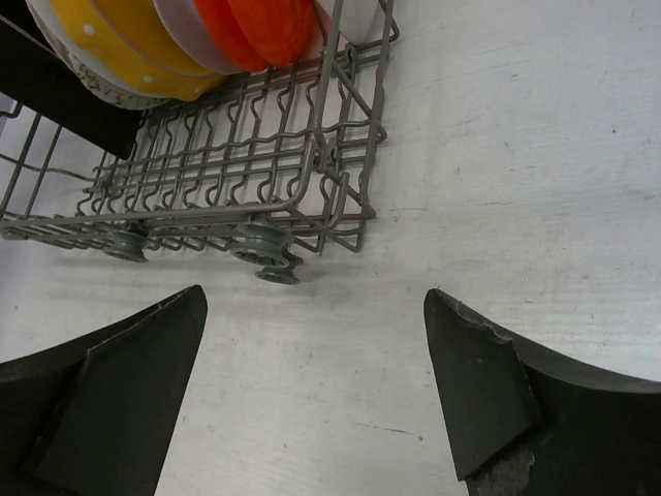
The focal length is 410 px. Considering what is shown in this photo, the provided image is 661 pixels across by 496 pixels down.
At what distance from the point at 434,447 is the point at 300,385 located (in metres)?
0.09

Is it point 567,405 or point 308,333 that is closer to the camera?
point 567,405

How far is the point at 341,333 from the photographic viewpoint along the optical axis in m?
0.26

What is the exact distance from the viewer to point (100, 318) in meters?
0.40

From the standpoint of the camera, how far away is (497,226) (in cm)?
23.1

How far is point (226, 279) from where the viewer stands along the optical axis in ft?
1.07

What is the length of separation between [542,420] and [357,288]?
0.646ft

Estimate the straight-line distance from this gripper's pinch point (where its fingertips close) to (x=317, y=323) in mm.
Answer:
127

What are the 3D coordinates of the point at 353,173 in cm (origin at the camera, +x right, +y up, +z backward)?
(1.6, 5.8, -28.8)

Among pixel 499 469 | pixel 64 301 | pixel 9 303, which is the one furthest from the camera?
pixel 9 303

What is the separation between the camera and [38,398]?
0.07m

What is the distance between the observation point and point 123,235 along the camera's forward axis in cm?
26.3

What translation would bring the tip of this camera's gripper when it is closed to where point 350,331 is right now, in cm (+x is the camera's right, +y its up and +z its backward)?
(1.9, -3.3, -10.9)

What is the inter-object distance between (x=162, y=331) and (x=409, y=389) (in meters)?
0.16

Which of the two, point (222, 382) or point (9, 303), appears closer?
point (222, 382)

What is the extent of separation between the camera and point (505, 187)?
0.771 ft

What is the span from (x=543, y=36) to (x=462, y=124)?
0.07 metres

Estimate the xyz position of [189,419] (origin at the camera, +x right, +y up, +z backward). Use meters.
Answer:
(-0.107, -0.125, -0.305)

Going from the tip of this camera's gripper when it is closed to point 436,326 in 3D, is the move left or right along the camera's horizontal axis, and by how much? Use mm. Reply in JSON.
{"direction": "right", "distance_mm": 41}

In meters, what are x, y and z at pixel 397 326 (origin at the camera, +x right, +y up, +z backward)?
(0.040, -0.043, -0.244)

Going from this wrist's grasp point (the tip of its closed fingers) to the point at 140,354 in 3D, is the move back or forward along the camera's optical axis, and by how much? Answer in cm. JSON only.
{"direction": "back", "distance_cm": 5.0}

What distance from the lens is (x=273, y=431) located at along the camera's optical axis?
266 mm

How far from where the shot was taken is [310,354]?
268 mm

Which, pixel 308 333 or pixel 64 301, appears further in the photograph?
pixel 64 301

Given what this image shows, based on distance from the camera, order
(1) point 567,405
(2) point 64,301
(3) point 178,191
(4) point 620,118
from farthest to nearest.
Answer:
(2) point 64,301, (3) point 178,191, (4) point 620,118, (1) point 567,405

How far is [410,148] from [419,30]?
98mm

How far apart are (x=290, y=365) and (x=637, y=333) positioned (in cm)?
19.5
